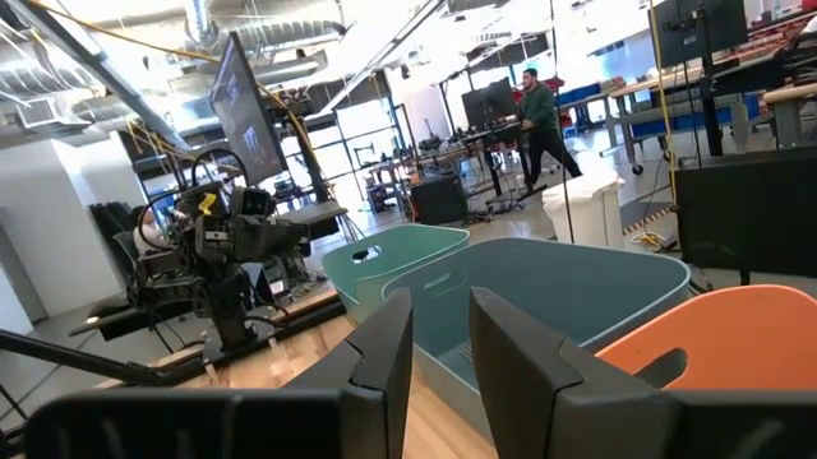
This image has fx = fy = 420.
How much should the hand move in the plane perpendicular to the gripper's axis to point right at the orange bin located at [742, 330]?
Right: 20.3 cm, then down: 9.4 cm
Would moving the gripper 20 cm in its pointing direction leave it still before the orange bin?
No
